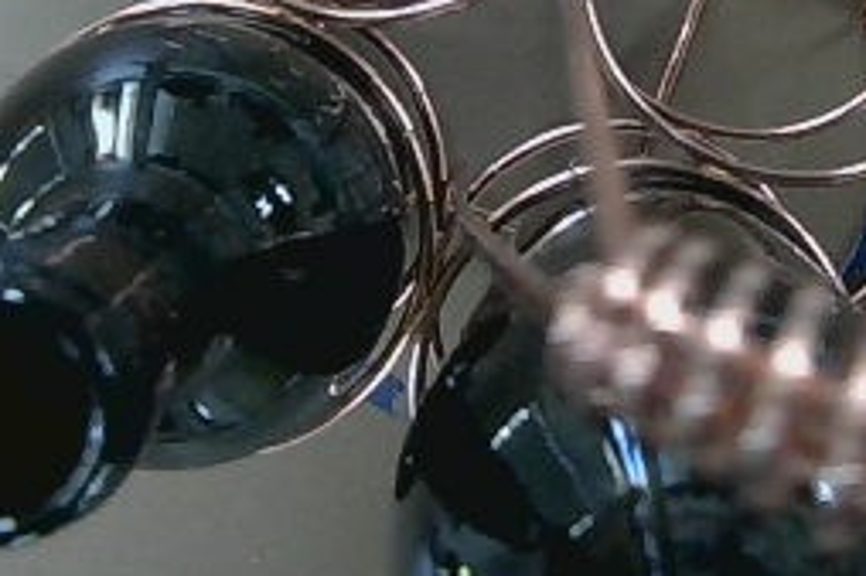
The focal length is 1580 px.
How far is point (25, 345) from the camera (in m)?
0.154
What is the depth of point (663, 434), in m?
0.132
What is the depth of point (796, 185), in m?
0.412
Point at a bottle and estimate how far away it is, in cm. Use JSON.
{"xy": [178, 226], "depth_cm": 21.3}
